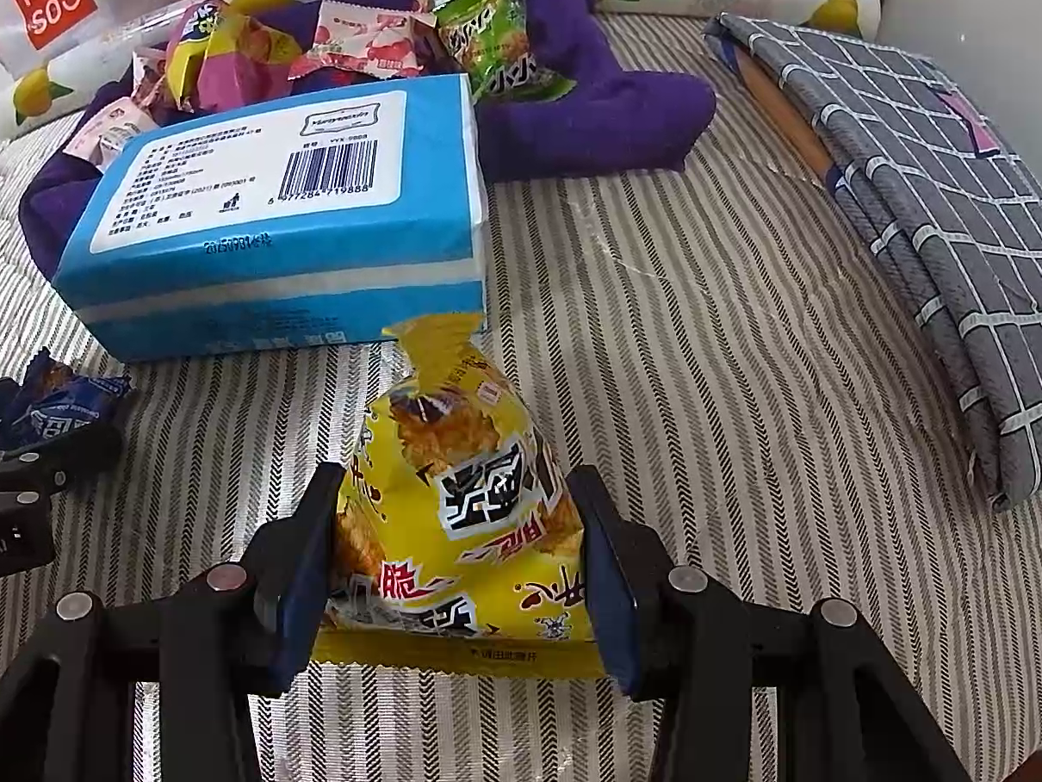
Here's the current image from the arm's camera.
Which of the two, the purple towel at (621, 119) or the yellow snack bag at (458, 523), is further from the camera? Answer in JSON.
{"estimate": "purple towel"}

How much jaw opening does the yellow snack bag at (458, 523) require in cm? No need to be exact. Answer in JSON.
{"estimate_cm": 5}

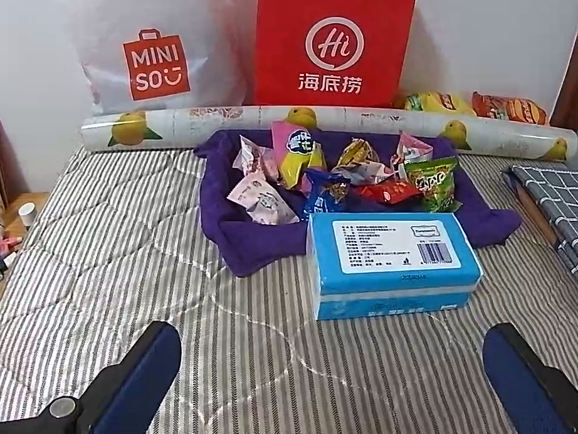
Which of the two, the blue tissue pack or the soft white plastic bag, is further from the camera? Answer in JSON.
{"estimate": "soft white plastic bag"}

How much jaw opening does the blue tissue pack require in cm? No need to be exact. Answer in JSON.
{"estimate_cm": 10}

